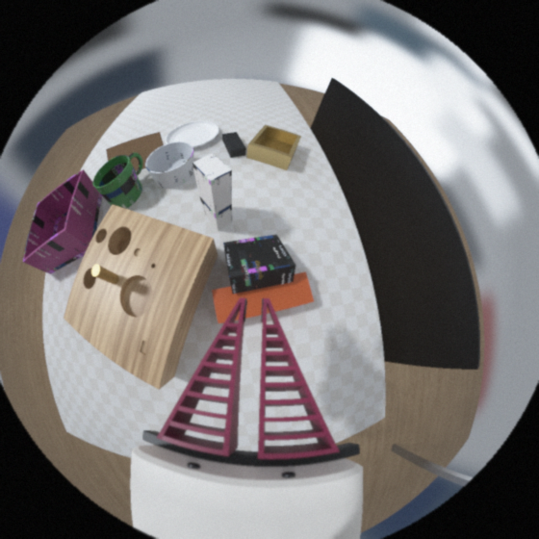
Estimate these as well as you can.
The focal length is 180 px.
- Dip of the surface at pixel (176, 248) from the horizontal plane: 0 deg
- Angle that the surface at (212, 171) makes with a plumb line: 90 deg
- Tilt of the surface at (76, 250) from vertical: 0 deg
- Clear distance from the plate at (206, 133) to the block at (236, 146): 16 millimeters
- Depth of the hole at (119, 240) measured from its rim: 35 millimeters
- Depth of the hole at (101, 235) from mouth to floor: 15 millimeters
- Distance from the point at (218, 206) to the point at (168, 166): 212 millimeters
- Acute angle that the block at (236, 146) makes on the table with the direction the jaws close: 67 deg
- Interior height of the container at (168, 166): 44 millimeters
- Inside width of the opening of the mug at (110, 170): 80 millimeters
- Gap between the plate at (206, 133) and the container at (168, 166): 27 millimeters
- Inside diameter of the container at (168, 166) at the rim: 94 millimeters
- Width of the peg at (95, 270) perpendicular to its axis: 14 millimeters
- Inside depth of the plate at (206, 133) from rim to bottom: 13 millimeters
